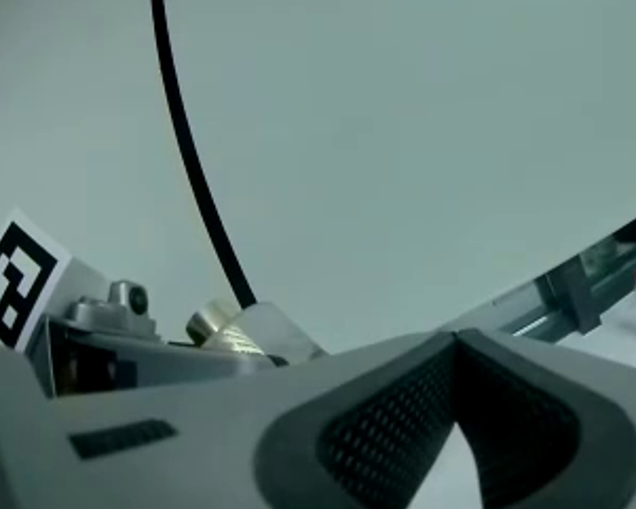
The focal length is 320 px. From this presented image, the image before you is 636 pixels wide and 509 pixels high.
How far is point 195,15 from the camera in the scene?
777mm

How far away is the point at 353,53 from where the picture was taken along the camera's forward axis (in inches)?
27.97

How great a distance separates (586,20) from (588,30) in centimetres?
3.9

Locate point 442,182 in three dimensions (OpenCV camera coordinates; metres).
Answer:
(0.297, -0.172, 0.727)

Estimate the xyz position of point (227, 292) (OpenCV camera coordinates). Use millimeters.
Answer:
(-229, 97, 874)

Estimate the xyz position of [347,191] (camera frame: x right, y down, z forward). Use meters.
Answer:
(0.067, -0.151, 0.777)

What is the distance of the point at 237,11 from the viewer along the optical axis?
0.751 m

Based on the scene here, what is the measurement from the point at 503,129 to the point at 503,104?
7.1 centimetres

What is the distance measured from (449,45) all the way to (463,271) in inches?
23.81

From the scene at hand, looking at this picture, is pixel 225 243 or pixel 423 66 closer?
pixel 423 66

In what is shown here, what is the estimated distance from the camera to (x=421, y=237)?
2.507 feet

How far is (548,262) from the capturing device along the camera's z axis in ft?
2.337

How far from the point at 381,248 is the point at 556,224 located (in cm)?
48.5

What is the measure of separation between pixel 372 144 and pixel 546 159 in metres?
0.472

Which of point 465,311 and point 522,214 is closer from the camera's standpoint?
point 522,214

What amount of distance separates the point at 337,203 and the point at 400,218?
15.9 centimetres

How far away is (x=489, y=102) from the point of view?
0.662 meters

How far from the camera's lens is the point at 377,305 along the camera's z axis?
2.687 feet

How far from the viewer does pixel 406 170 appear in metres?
0.739

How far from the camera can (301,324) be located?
865mm

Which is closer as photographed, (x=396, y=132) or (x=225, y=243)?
(x=396, y=132)
